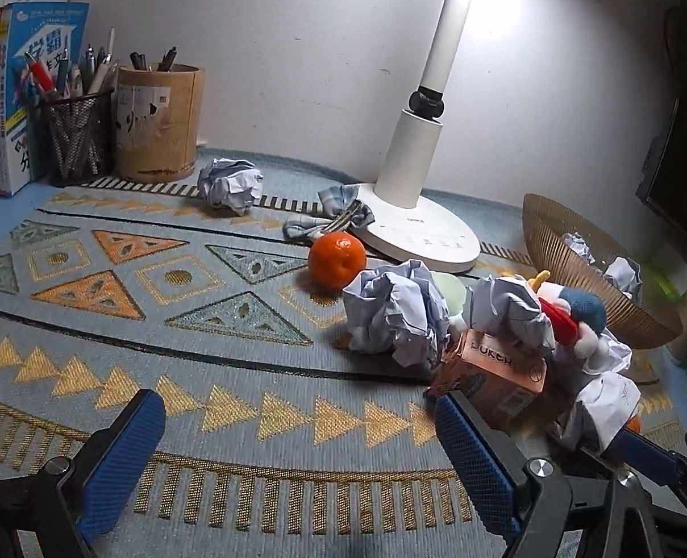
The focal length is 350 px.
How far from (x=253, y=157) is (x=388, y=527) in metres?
0.400

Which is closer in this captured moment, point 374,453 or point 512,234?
point 374,453

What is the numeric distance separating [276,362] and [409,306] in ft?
0.253

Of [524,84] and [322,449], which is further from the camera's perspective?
[524,84]

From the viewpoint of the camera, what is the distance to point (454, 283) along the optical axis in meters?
0.247

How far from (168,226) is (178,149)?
0.104m

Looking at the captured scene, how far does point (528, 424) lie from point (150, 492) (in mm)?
220

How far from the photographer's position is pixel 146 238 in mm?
239

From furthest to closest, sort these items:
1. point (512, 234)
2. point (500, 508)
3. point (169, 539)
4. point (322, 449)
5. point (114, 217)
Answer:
point (512, 234), point (114, 217), point (322, 449), point (169, 539), point (500, 508)

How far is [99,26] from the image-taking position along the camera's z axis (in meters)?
0.257

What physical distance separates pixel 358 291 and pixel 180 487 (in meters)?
0.138

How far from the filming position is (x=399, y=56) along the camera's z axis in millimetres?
345

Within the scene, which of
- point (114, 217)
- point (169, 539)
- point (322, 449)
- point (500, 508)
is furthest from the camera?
point (114, 217)

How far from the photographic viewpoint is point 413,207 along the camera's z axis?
0.380 m

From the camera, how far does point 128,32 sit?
10.89 inches

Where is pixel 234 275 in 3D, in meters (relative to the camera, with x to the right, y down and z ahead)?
(-0.075, -0.003, 0.232)

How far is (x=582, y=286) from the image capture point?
0.272 metres

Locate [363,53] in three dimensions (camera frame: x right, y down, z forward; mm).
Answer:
(32, -259, 342)

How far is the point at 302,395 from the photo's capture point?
6.72 inches

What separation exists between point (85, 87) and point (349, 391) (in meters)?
0.391

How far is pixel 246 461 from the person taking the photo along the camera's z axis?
133 millimetres

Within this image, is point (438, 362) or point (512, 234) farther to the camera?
point (512, 234)

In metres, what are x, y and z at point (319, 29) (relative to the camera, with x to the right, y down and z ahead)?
(-0.017, -0.281, 0.320)
